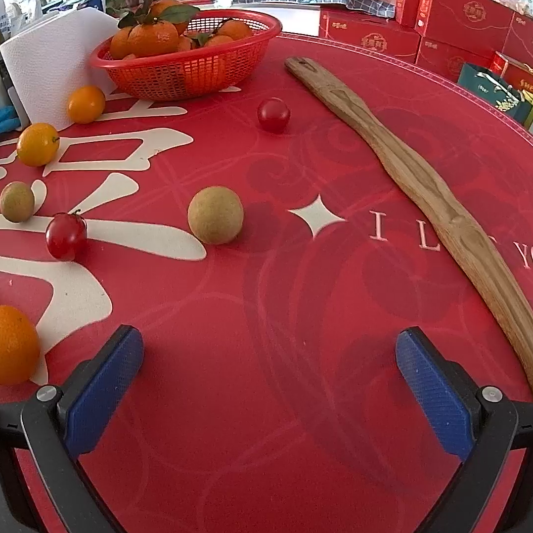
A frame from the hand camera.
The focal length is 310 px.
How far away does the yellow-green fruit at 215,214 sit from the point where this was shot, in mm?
125 millimeters, roughly.
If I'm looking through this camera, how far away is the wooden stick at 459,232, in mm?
It's 135 millimeters away.
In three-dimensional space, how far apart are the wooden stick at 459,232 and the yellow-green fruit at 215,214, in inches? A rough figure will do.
Roughly 5 inches.
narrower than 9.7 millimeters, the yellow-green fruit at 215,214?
no
